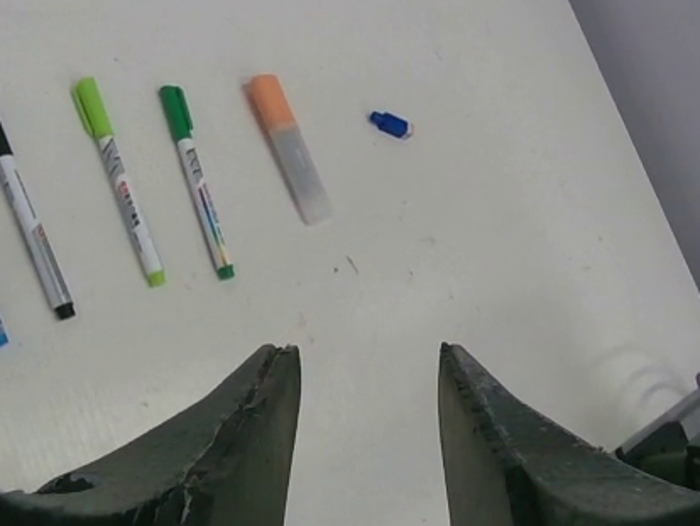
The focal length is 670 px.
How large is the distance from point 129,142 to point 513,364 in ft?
1.17

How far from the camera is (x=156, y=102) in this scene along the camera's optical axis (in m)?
0.46

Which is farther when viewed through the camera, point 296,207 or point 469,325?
point 469,325

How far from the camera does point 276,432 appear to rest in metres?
0.12

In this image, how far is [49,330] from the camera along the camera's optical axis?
372mm

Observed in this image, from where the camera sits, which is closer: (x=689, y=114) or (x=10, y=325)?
(x=10, y=325)

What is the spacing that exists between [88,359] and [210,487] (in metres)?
0.34

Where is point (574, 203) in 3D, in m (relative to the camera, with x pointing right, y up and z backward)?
(0.238, 0.063, -0.698)

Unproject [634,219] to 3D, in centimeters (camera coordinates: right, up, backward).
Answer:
(33.1, 5.1, -76.0)

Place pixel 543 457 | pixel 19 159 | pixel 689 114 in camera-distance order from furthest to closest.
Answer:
pixel 689 114, pixel 19 159, pixel 543 457

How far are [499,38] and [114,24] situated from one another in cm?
42.5

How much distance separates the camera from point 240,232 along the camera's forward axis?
18.16 inches

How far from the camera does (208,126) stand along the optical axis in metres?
0.47

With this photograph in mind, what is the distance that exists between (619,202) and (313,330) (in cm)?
45.4

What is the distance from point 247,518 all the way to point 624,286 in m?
0.68

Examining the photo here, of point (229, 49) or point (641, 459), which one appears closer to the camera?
point (229, 49)

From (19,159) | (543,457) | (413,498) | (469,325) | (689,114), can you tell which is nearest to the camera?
(543,457)

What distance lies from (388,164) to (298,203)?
0.347 feet

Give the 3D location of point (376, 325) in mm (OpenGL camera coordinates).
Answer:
(20, -47, -500)

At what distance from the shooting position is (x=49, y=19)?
0.43 meters

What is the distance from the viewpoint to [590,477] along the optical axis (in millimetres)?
74

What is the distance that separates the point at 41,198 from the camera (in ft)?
1.29

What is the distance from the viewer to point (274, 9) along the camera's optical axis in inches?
21.60
